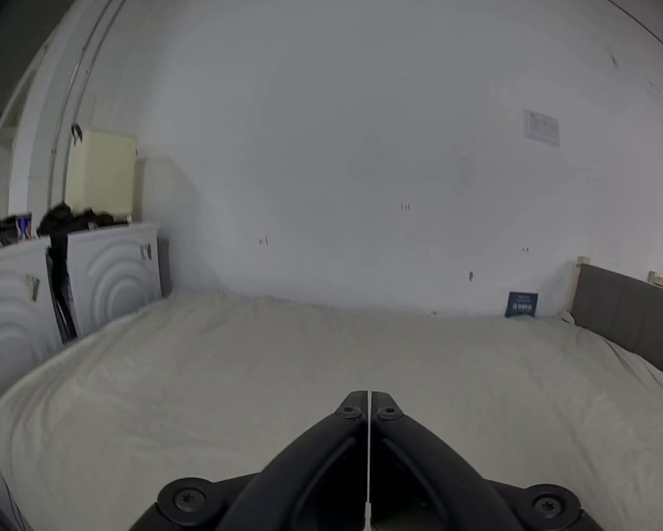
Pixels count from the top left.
Q1. hey which is further back, the spot at pixel [240, 128] or the spot at pixel [294, 417]
A1. The spot at pixel [240, 128].

Q2. Kindly provide the distance between the spot at pixel [467, 147] and the spot at pixel [491, 76]. Measure in centimeters.
A2. Somewhere around 44.2 cm.

Q3. Please report the distance between the lens and the spot at pixel [491, 76]. Measure in centimeters.
A3. Close to 89.3 cm.

Q4. What's the distance from my viewpoint to the spot at pixel [223, 338] in centimeters?
A4. It's roughly 76.6 cm from the lens.

